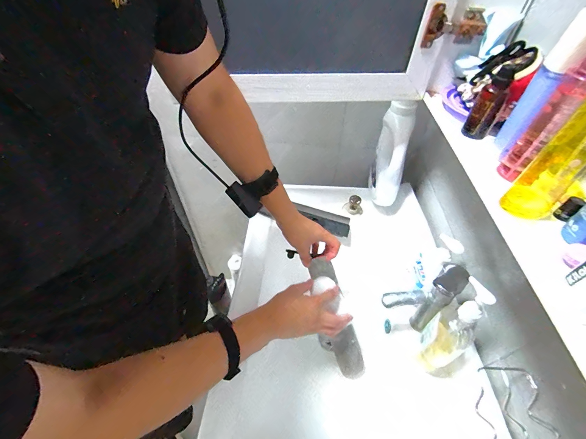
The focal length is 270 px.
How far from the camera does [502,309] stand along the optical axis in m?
0.435

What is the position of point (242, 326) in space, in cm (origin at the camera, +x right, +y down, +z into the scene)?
(-8.6, 18.1, 45.0)

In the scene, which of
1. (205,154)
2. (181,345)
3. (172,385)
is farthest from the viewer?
(205,154)

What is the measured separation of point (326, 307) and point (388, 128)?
0.463 metres

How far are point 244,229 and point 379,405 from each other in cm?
71.4

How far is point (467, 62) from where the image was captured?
0.465 m

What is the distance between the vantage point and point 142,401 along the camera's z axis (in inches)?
11.66

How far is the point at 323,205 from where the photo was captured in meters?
0.814

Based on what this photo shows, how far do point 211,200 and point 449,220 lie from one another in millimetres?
817

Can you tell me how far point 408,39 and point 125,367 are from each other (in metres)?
0.632

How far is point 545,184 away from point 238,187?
0.431 metres

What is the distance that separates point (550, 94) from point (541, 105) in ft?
0.055

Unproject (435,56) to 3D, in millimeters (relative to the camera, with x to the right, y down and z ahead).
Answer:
(252, -289, 472)

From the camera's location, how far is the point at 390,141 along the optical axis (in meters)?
0.664

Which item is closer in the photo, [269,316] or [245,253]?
[269,316]

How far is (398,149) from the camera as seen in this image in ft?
2.128

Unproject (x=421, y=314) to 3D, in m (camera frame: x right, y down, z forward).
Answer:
(0.270, 0.199, 0.560)

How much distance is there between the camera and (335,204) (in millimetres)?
807

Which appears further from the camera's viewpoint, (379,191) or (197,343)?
(379,191)

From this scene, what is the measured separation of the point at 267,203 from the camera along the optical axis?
0.535m

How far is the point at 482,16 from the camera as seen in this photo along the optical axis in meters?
0.425

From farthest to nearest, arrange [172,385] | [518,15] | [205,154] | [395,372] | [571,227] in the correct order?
1. [205,154]
2. [395,372]
3. [518,15]
4. [172,385]
5. [571,227]

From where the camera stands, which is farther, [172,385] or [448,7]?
[448,7]
